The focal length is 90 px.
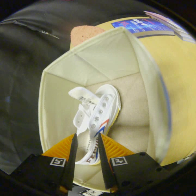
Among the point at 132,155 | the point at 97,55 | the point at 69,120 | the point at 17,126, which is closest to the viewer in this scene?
the point at 132,155

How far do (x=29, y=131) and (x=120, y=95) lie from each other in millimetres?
447

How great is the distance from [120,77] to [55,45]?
21.35 inches

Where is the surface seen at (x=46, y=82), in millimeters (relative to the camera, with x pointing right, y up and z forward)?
(-110, 39, 166)

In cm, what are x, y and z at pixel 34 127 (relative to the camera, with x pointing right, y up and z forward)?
(-31.7, -17.2, 33.9)

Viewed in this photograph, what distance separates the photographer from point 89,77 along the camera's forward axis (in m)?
0.227

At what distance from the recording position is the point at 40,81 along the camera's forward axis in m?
0.392

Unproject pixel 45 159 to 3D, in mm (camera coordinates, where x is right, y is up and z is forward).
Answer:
(-49, -67, 54)

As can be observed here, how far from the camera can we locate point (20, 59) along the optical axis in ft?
0.928

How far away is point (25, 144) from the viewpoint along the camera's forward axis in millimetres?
269

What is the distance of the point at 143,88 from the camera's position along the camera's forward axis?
211 mm

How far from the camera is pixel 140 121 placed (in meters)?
0.208

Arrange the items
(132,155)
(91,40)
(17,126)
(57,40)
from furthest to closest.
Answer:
1. (57,40)
2. (17,126)
3. (91,40)
4. (132,155)

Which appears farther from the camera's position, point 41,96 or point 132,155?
point 41,96

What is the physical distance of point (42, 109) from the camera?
0.497 feet

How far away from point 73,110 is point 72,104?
1.8 cm

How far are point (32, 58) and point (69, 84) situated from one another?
37.3 centimetres

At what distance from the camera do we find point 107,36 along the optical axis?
92 mm

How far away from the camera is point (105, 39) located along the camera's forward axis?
0.318 feet

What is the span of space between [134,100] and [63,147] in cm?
20.4

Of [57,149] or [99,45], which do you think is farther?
[99,45]

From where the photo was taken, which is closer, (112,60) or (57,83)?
(112,60)

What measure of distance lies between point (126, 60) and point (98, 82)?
0.133 meters
